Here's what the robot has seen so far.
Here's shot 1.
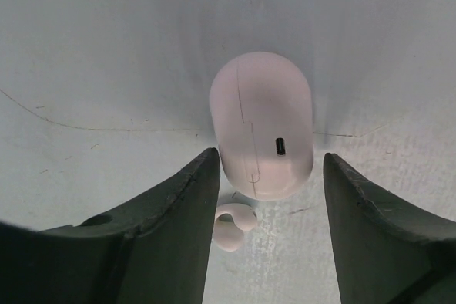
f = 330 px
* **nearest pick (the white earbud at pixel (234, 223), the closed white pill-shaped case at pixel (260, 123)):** the closed white pill-shaped case
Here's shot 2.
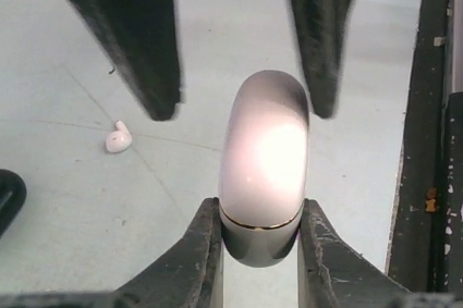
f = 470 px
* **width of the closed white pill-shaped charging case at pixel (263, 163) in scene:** 21 millimeters
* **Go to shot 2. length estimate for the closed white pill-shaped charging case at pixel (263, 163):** 54 millimeters
